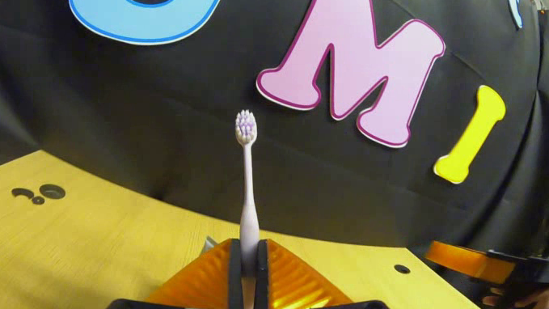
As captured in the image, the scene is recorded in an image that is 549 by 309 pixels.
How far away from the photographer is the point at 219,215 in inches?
20.92

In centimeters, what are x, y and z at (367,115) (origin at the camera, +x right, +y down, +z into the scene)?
(17.9, -8.1, 46.8)

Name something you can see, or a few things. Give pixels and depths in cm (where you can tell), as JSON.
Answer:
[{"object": "white toothbrush", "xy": [247, 188]}, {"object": "yellow desktop", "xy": [60, 252], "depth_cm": 23.4}]

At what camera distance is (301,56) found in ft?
1.32

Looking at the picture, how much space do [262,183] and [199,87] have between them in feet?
0.78

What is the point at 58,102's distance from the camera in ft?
1.14

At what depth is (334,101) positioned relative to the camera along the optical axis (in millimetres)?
446

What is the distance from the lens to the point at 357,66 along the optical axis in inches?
16.77

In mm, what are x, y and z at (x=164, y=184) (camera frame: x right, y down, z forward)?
(-215, 71, 476)

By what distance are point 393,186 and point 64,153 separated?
28.87 inches

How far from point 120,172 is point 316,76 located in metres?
0.43

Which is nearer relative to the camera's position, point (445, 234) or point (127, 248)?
point (127, 248)

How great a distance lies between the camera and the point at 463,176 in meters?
0.60

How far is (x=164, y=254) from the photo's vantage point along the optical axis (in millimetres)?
359

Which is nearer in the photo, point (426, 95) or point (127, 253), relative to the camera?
point (127, 253)

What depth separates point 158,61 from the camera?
36.1cm

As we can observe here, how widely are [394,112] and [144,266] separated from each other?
0.54 m

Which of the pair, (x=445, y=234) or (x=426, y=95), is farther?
(x=445, y=234)
